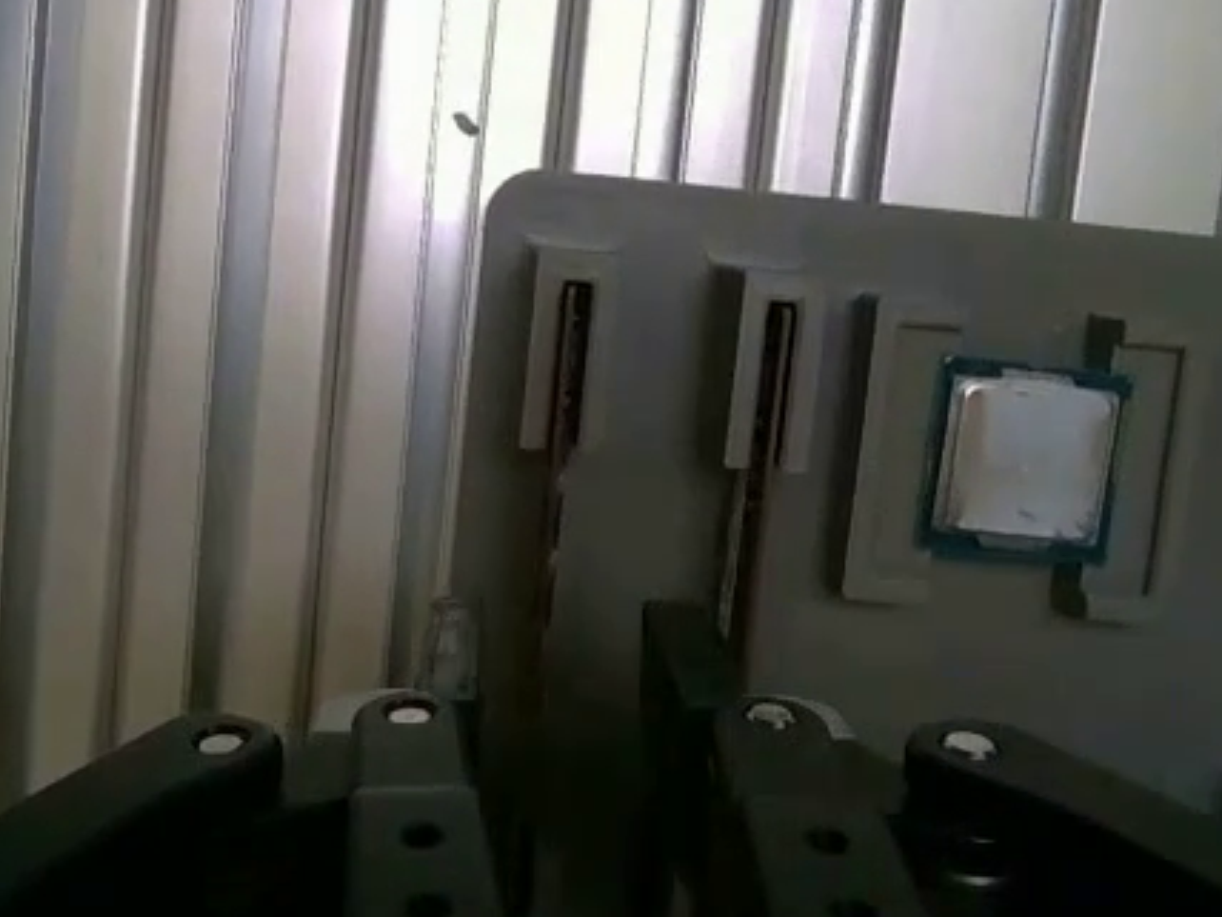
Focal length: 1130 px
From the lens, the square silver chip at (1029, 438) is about 0.208 metres away.
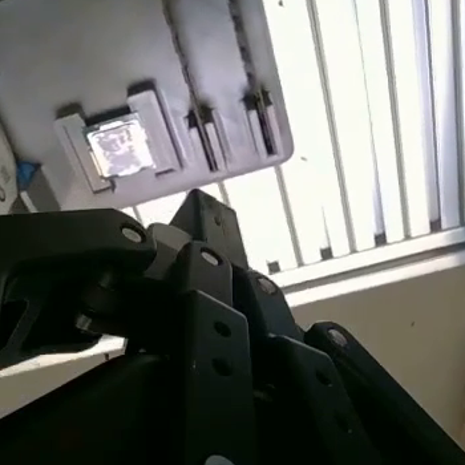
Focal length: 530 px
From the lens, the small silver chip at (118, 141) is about 0.320 metres away.
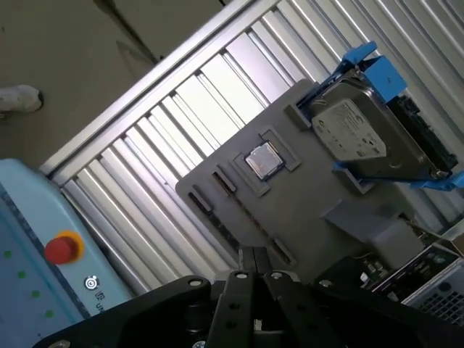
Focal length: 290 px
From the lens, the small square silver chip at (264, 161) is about 0.329 metres away.
